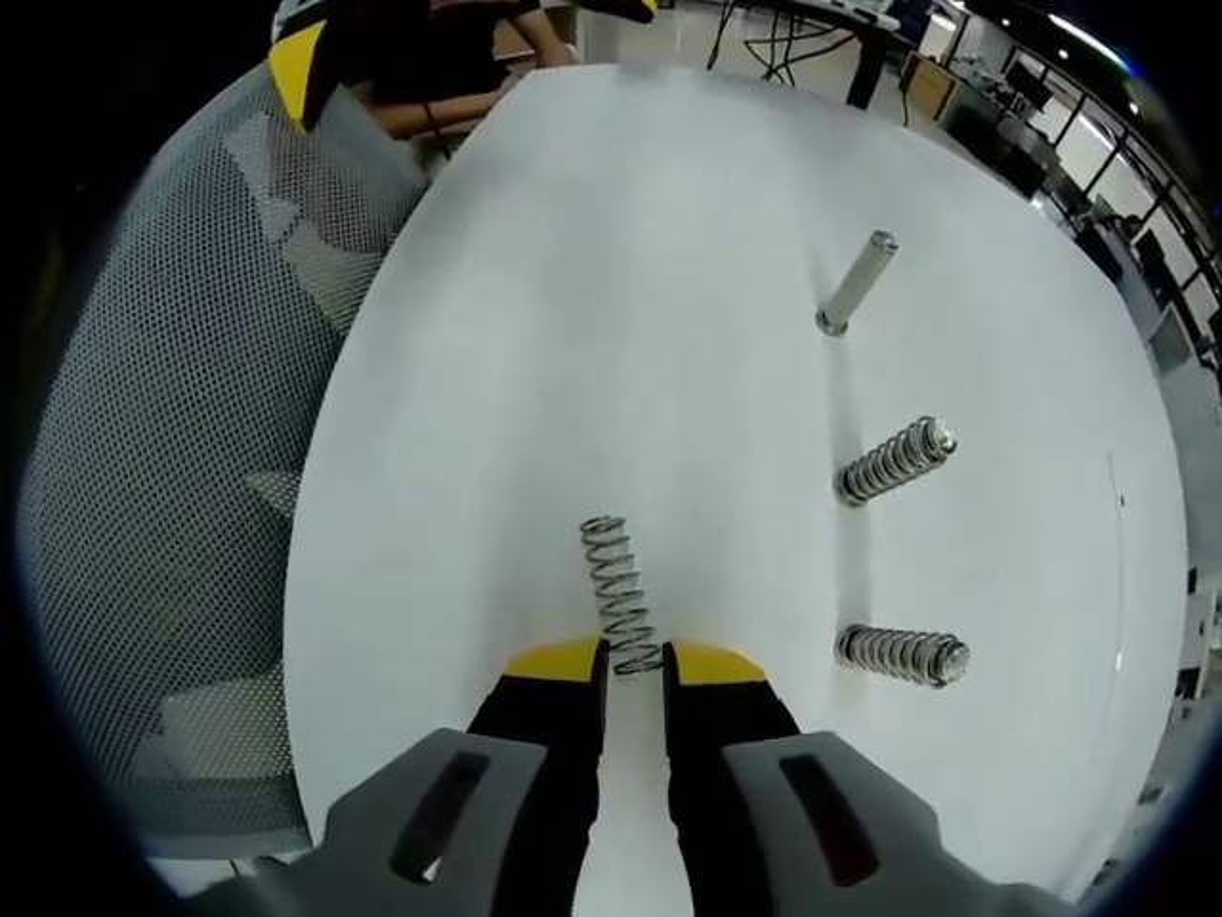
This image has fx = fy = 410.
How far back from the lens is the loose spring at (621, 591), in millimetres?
The camera is 134 mm from the loose spring at (621, 591).
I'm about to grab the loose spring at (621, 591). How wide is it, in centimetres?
Somewhere near 1.6 cm.
